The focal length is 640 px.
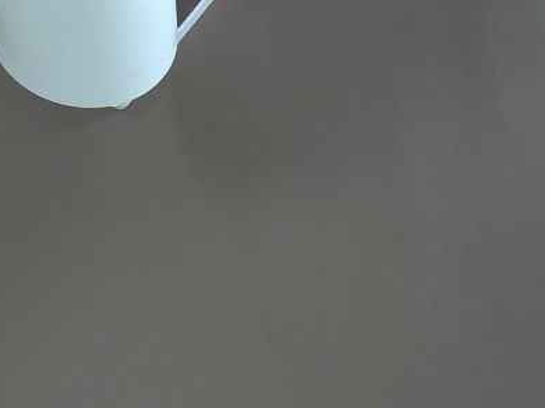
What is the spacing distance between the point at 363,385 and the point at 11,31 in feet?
0.838

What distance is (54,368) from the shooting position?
0.366 m

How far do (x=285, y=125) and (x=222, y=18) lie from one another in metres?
0.067

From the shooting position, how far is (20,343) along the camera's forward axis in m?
0.366

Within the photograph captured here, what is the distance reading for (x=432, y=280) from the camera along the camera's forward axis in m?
0.363

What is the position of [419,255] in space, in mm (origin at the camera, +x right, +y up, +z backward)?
(84, -29, -362)

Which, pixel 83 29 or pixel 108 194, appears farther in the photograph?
pixel 108 194

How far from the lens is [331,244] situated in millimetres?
362

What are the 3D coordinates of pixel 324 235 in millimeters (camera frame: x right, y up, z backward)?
(29, -18, -362)

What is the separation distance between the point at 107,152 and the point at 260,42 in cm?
10.5

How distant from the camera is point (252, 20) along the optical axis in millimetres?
357

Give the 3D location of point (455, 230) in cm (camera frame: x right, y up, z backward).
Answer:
(10.4, -1.5, -36.1)

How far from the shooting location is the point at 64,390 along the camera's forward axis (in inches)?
14.44

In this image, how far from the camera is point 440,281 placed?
1.189 feet

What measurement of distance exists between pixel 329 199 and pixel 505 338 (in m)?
0.129

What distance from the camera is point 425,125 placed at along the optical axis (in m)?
0.359

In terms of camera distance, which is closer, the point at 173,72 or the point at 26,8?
the point at 26,8

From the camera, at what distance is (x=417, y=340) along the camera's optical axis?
1.194 feet

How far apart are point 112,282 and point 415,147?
18.6 centimetres

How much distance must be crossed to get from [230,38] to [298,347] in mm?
177

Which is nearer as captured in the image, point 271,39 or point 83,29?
point 83,29
